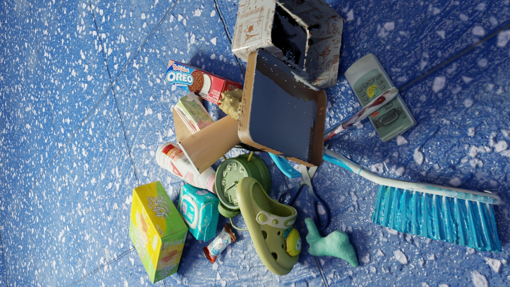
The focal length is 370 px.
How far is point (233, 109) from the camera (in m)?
0.654
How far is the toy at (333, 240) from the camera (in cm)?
62.1
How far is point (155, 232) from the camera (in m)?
0.861
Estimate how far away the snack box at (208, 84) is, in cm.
82.3
